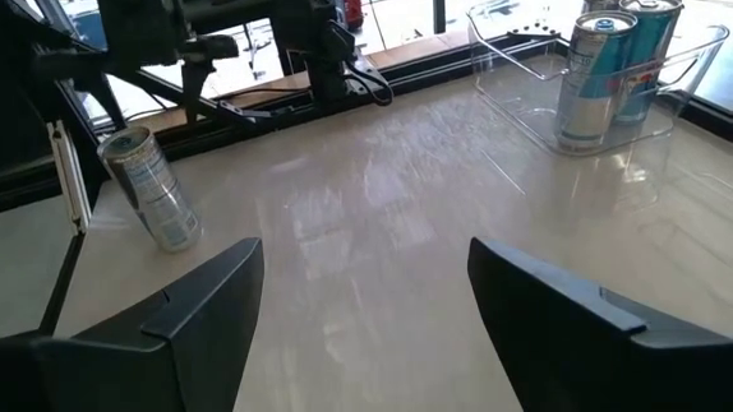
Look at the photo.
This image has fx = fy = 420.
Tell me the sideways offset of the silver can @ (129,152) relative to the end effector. 199 mm to the left
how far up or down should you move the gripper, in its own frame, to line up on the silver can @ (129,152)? 51 mm down
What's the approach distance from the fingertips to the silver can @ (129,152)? 272 mm
